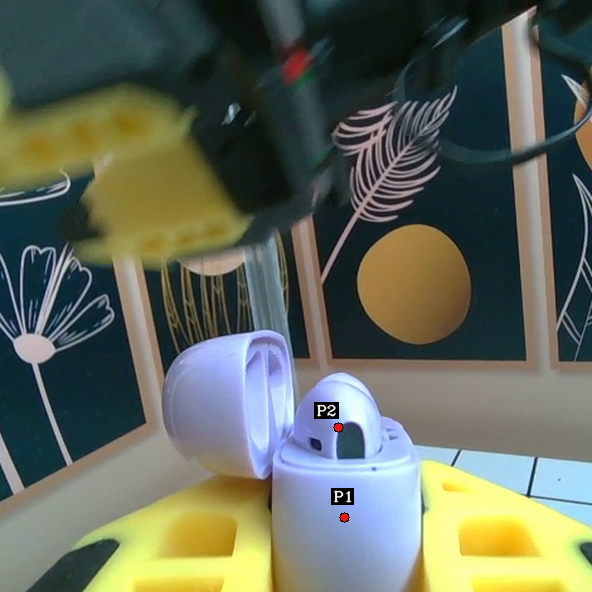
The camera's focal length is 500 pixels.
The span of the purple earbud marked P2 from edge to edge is 12 mm.
